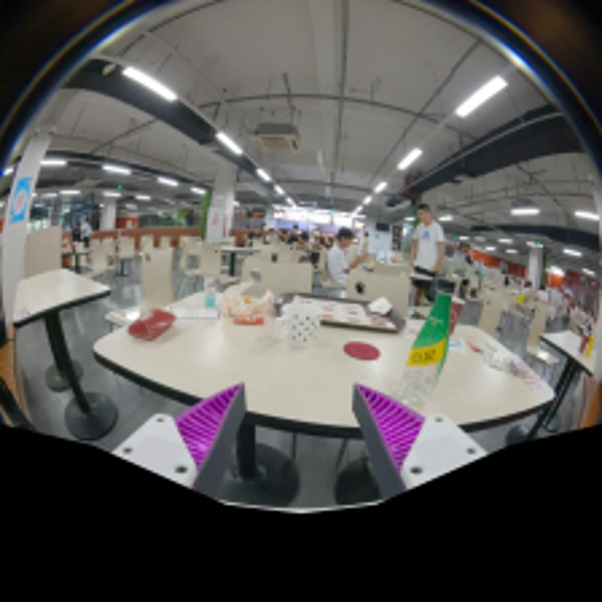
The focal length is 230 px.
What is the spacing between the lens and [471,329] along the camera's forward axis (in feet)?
2.558

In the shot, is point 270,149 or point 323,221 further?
point 323,221

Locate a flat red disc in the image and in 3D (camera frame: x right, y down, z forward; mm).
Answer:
(361, 350), at (139, 121, 535)

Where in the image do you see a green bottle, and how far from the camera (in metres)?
(434, 334), 0.302 metres

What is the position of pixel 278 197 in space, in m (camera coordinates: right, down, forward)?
(-0.831, -3.487, 7.470)

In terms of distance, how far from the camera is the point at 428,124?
2693mm

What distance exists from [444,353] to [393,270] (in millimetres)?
2011

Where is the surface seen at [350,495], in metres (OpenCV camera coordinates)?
(0.206, 0.840, 0.714)

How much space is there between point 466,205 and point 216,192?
25.630ft

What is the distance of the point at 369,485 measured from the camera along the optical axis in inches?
30.14

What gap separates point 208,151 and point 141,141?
1.977m

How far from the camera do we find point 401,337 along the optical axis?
0.641 m

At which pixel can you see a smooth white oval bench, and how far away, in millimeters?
[270,377], 392 millimeters

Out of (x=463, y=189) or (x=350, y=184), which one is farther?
(x=350, y=184)

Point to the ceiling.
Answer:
[323, 81]

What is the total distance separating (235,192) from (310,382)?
7.755m

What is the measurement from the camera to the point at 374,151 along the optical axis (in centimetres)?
443.9

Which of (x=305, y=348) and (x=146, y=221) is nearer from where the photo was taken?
(x=305, y=348)

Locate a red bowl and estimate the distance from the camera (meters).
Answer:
(154, 323), 0.450 meters

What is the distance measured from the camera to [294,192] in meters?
7.365

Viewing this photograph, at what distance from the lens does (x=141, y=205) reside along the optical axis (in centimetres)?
632.2

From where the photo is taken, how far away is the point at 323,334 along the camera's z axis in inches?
23.93
